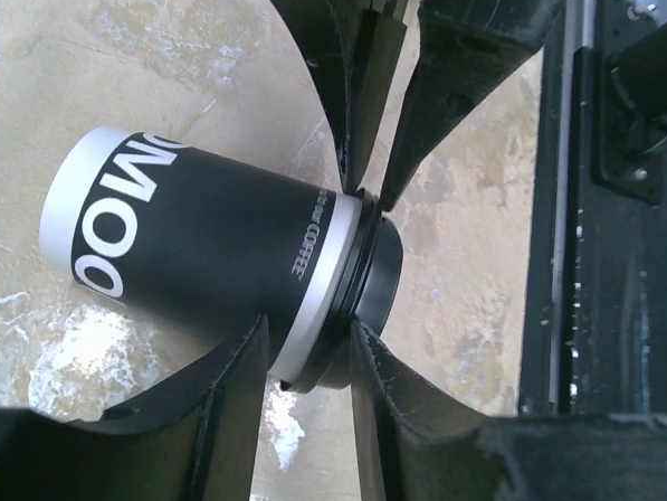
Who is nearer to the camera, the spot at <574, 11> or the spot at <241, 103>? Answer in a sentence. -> Of the two, the spot at <574, 11> and the spot at <241, 103>, the one nearest the camera is the spot at <241, 103>.
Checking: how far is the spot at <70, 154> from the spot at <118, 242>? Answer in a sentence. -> As the crow flies, the spot at <70, 154> to the spot at <118, 242> is 3.7 cm.
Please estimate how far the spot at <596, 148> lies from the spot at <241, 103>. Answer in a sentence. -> The 3D distance between the spot at <596, 148> and the spot at <241, 103> comes to 27.5 cm.
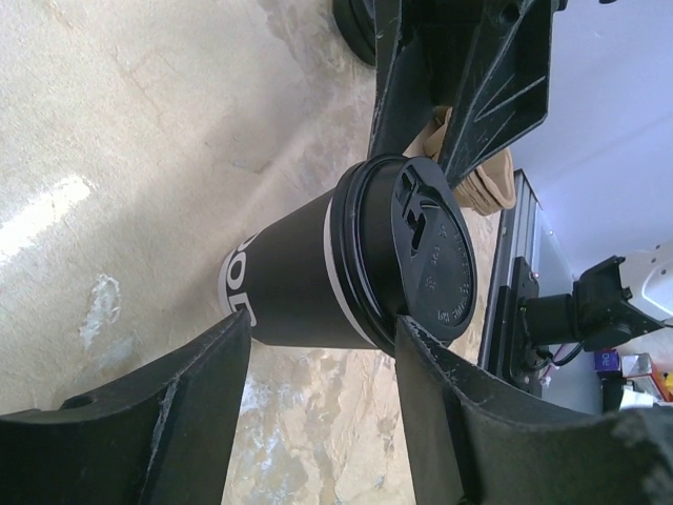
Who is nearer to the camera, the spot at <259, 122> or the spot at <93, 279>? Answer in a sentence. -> Of the two, the spot at <259, 122> and the spot at <93, 279>, the one nearest the camera is the spot at <93, 279>.
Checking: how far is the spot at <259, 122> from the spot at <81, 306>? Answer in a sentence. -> As the crow flies, the spot at <259, 122> to the spot at <81, 306> is 16.2 cm.
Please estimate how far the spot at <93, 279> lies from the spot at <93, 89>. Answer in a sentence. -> The 3D distance between the spot at <93, 279> and the spot at <93, 89> comes to 9.4 cm.
